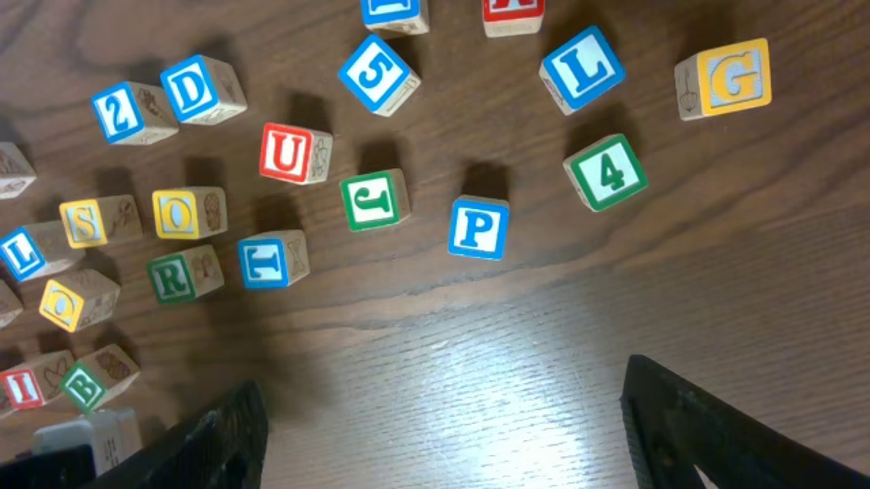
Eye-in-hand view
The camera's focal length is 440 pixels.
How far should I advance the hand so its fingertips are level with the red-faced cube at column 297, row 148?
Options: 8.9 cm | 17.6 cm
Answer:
17.6 cm
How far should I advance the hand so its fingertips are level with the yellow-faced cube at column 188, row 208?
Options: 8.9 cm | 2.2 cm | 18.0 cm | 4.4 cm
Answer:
18.0 cm
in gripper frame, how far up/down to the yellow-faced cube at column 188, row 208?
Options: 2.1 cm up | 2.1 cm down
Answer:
2.1 cm down
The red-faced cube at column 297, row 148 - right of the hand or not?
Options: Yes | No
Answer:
No
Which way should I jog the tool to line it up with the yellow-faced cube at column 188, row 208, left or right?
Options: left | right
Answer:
left
